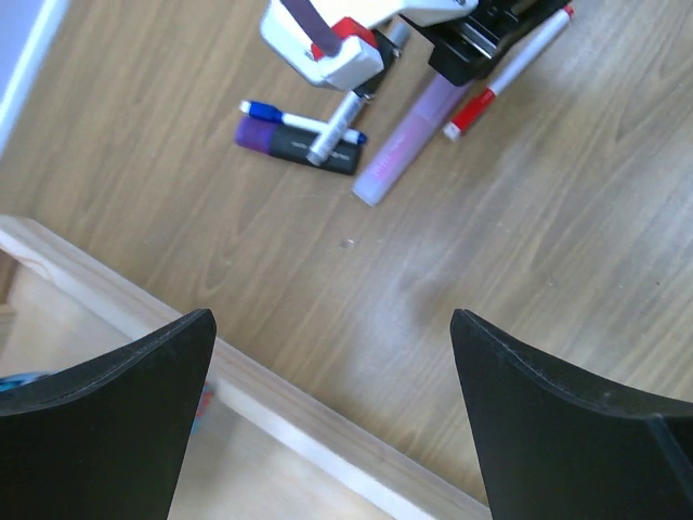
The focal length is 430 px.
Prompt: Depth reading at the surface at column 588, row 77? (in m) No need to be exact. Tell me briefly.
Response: 0.28 m.

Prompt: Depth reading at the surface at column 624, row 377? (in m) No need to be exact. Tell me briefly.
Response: 0.27 m.

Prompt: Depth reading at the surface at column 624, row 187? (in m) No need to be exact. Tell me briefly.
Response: 0.27 m.

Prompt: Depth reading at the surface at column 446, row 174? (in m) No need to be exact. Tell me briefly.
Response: 0.31 m.

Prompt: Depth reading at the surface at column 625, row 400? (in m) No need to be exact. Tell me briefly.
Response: 0.07 m.

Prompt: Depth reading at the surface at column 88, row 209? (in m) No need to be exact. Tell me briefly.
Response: 0.43 m.

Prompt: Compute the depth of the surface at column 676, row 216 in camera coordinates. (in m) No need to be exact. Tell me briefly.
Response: Around 0.27 m.

